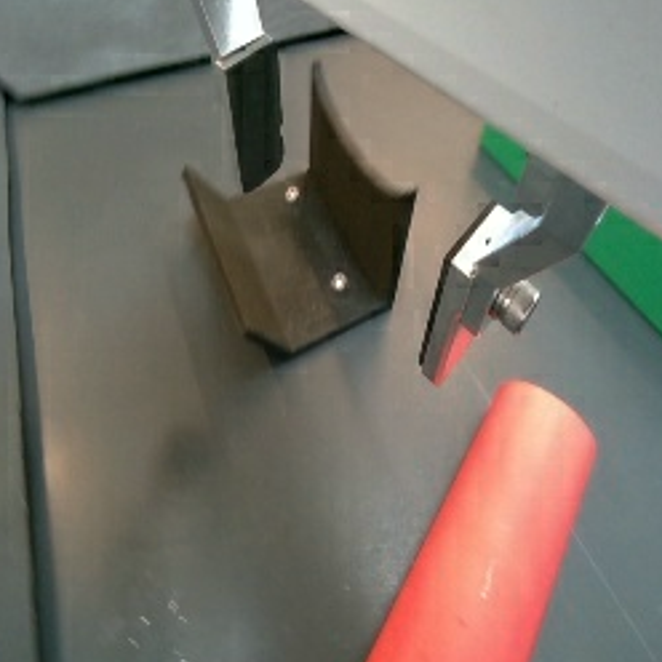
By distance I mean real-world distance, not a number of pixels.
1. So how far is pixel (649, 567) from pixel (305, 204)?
approx 26.8 centimeters
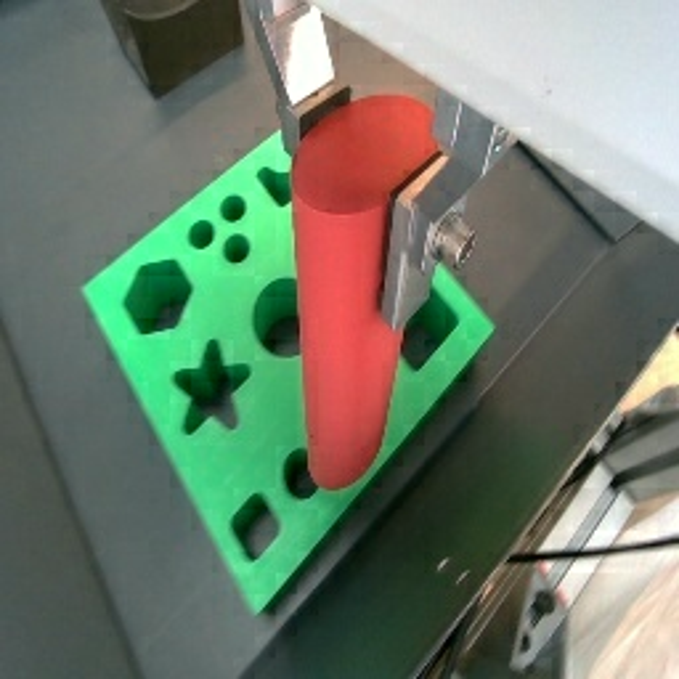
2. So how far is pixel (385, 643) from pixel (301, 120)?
approx 17.4 centimeters
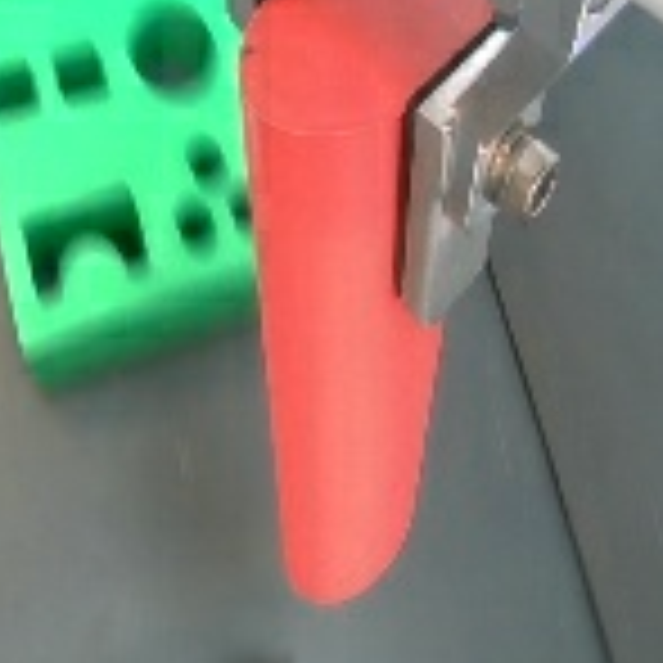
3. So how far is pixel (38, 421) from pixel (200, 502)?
approx 10.0 centimeters
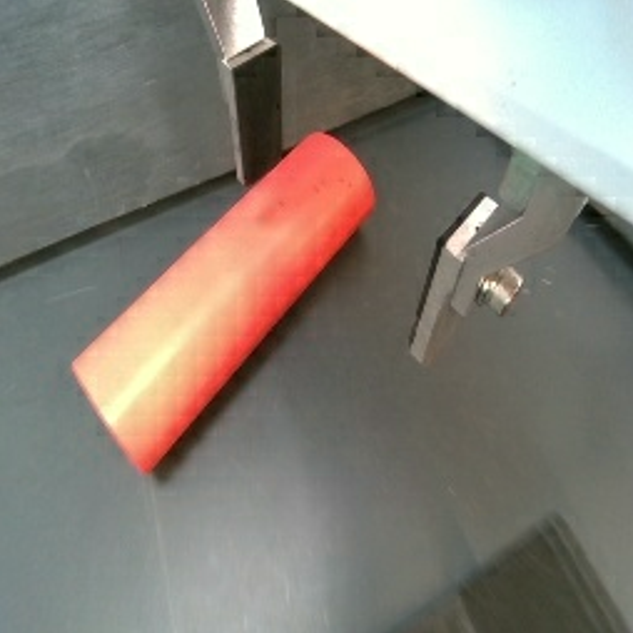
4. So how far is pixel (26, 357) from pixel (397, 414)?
approx 19.3 centimeters
